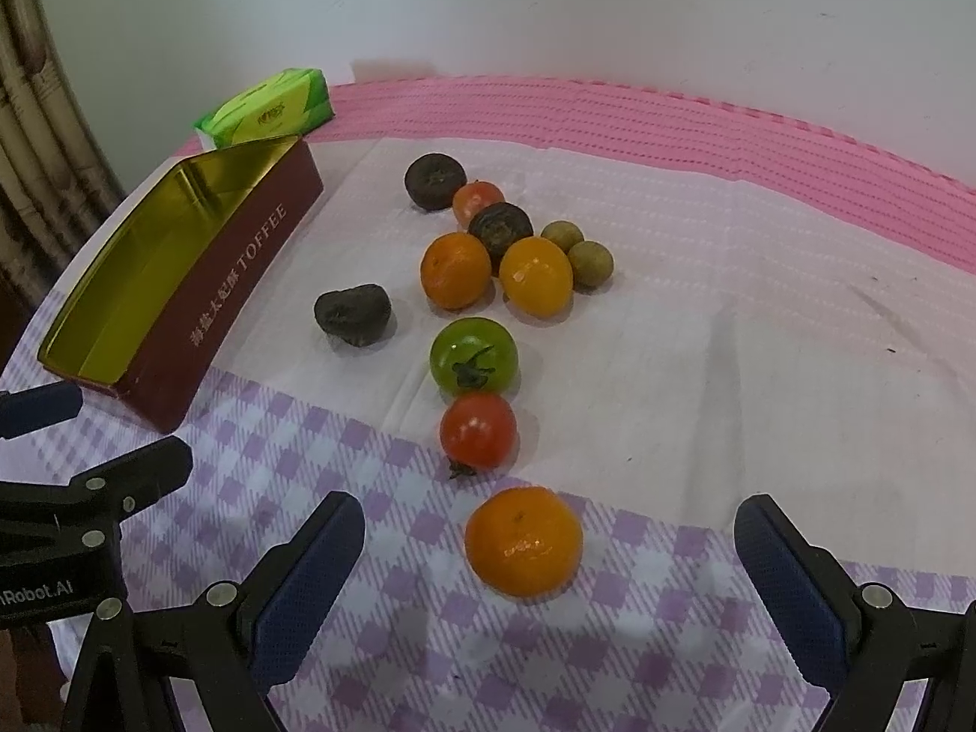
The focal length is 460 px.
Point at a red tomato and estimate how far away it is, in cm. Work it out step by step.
Position in the image: (480, 423)
Endpoints: (466, 466), (490, 393)
Size in pixels = sqrt((490 - 466)^2 + (466 - 393)^2) = 77 px
True size: about 3.0 cm
Depth = focal length * true size / size in pixels = 460 * 3.0 / 77 = 17.9 cm
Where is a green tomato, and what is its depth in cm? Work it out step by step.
Position in the image: (472, 355)
Endpoints: (430, 357), (517, 353)
Size in pixels = sqrt((517 - 430)^2 + (357 - 353)^2) = 87 px
True size: about 3.7 cm
Depth = focal length * true size / size in pixels = 460 * 3.7 / 87 = 19.6 cm
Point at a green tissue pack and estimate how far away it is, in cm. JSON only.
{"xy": [289, 102], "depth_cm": 35.7}
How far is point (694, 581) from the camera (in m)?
0.158
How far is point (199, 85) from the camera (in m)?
0.496
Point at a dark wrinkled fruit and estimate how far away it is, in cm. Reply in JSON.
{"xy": [356, 315], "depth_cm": 20.9}
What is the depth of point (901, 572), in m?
0.147
